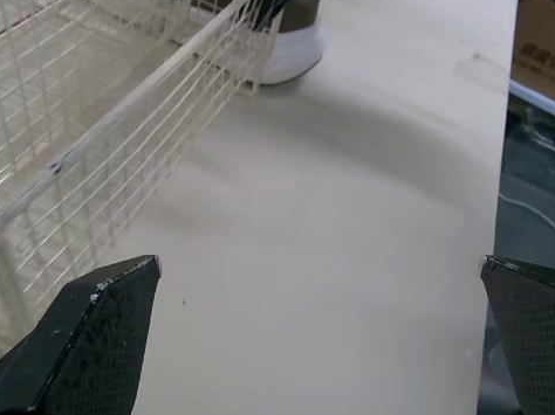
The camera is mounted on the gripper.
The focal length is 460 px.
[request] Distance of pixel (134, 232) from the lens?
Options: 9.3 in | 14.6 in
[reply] 9.3 in
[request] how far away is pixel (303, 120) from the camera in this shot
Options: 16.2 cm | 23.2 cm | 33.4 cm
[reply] 33.4 cm
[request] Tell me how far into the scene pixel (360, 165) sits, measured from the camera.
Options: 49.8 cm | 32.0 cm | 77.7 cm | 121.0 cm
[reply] 32.0 cm
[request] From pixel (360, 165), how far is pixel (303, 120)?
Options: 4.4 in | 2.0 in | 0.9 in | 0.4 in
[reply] 2.0 in
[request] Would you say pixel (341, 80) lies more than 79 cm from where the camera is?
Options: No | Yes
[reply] No
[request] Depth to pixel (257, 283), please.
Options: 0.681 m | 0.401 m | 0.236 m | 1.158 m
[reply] 0.236 m
